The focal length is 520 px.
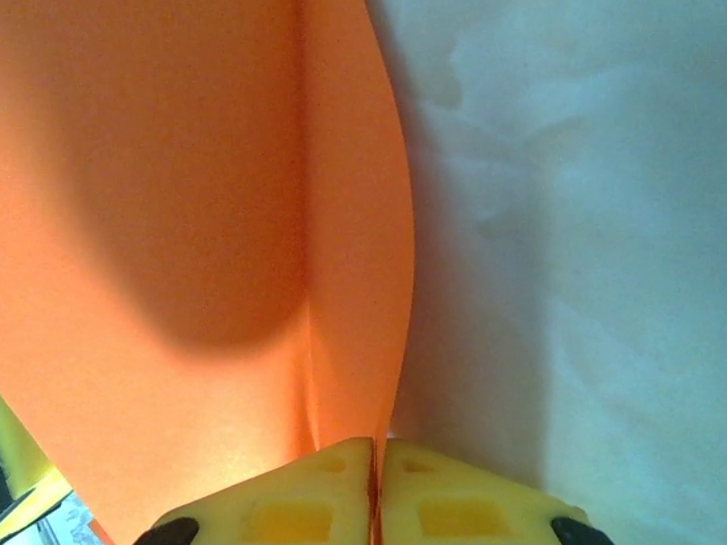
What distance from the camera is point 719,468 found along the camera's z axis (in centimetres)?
5.6

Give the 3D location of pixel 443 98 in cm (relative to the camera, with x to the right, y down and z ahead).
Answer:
(1.1, -2.5, 7.3)

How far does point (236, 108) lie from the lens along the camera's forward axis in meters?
0.095

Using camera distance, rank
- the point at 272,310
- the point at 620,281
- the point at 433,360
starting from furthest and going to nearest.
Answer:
the point at 272,310 > the point at 433,360 > the point at 620,281

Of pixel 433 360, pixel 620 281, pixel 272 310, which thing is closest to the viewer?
pixel 620 281

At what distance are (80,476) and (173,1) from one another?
107 millimetres

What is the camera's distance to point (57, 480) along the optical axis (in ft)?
0.484

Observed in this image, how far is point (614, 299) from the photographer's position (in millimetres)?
61

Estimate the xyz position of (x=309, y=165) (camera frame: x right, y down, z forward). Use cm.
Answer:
(-1.0, -2.0, 9.8)

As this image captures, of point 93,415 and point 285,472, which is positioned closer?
point 285,472

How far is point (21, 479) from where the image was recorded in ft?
0.443

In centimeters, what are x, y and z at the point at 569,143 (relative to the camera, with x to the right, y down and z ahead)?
(2.5, -1.5, 6.1)

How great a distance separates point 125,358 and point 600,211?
0.323 feet

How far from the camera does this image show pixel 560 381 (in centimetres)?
6.9

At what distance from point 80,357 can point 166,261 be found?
1.20 inches

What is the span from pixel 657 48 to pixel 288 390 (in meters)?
0.093

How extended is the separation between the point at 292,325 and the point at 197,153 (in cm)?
4.0

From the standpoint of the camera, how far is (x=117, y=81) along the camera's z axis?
9.2cm

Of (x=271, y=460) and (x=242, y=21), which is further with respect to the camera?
(x=271, y=460)

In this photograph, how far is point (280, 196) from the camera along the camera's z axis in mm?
102

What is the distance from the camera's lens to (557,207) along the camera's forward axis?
64 millimetres

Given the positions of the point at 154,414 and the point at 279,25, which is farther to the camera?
the point at 154,414

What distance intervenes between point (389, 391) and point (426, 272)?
0.078ft
